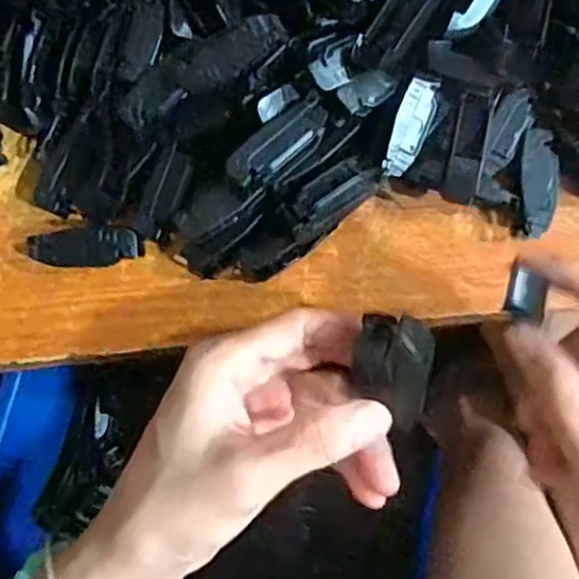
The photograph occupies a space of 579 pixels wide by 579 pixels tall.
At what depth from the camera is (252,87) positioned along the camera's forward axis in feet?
0.94

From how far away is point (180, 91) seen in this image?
29.7cm

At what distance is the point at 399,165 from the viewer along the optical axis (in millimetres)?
282

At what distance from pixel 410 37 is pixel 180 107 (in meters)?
0.11

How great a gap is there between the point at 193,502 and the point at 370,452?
0.07m

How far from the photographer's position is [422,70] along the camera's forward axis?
0.28 m

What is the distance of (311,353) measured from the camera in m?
0.28

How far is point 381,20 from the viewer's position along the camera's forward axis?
0.26m

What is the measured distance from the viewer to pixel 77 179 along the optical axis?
0.31 meters

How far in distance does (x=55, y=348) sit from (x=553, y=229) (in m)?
0.23

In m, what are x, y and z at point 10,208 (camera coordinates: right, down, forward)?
(-0.131, -0.040, 0.323)

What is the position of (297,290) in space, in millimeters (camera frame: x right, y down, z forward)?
(4, -2, 312)

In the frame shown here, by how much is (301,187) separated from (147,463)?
12.4 centimetres

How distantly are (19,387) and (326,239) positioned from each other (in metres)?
0.39

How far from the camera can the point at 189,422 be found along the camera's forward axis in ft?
0.81

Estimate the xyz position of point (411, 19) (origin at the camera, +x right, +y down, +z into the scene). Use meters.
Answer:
(0.052, -0.114, 0.269)

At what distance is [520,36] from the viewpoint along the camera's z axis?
10.73 inches
